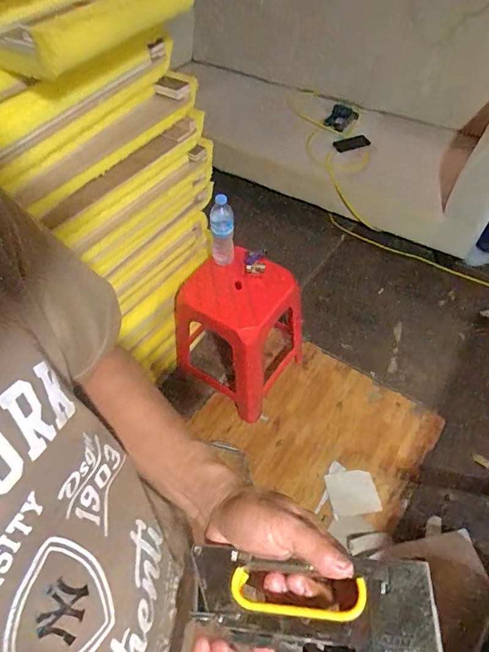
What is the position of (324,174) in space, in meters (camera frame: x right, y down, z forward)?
(0.383, -0.725, 2.026)

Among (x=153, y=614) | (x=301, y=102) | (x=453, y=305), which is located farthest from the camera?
(x=301, y=102)

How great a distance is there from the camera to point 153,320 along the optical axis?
4.674 feet

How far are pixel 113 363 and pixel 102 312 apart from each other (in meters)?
0.051

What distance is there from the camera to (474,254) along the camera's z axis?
2.012 metres

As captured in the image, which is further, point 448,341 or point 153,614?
point 448,341

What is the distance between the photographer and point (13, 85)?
0.616 m

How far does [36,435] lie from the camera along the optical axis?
0.260 meters

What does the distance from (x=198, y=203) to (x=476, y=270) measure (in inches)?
50.07

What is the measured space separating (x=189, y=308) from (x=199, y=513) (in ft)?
3.024

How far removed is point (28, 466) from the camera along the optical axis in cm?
25.1

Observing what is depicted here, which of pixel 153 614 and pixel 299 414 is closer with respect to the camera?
pixel 153 614

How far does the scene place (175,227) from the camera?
1126mm

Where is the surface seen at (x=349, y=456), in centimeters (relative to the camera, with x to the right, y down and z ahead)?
(34.5, 42.9, 139.7)

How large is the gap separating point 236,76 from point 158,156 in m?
1.720

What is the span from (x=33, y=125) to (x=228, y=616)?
0.734 metres

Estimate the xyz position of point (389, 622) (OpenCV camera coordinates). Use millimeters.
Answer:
(95, 194, 278)

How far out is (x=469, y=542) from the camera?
1214 mm

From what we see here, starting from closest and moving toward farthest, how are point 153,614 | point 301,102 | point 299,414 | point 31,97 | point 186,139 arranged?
point 153,614, point 31,97, point 186,139, point 299,414, point 301,102

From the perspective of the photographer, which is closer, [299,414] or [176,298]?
[176,298]

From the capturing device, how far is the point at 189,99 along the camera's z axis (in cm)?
90.3

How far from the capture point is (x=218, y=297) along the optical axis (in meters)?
1.219

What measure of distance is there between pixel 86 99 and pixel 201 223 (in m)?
0.538
